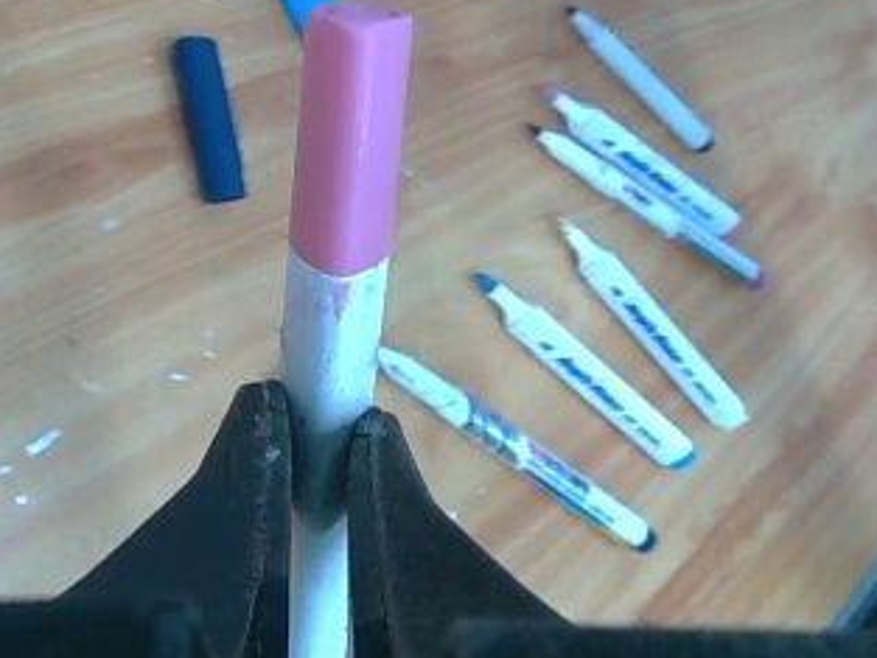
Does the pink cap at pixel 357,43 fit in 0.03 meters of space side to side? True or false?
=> true
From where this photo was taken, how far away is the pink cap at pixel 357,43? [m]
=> about 0.118 meters
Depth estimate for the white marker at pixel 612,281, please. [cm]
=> about 36.8 centimeters
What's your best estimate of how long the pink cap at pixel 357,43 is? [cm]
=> about 3.1 centimeters
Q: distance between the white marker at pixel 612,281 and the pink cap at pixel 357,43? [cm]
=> about 26.8 centimeters
